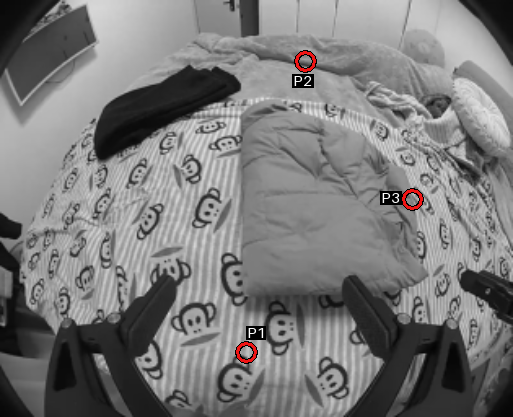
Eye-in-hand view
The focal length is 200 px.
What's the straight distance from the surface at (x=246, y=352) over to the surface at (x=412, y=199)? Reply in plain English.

Just about 0.373 meters.

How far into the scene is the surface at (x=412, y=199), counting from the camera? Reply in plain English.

The surface at (x=412, y=199) sits about 0.276 meters away.

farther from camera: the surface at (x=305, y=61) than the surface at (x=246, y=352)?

yes

